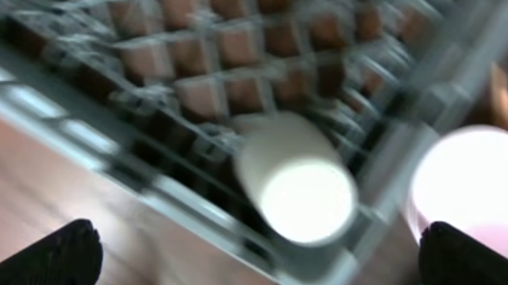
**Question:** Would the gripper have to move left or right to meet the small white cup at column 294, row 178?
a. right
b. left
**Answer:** a

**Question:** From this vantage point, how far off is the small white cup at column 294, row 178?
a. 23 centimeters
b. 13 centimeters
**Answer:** a

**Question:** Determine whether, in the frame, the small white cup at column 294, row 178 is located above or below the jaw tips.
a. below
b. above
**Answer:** b

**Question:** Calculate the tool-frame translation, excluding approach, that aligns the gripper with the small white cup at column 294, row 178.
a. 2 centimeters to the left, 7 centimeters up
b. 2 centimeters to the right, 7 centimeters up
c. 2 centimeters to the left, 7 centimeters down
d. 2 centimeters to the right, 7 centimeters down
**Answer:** d

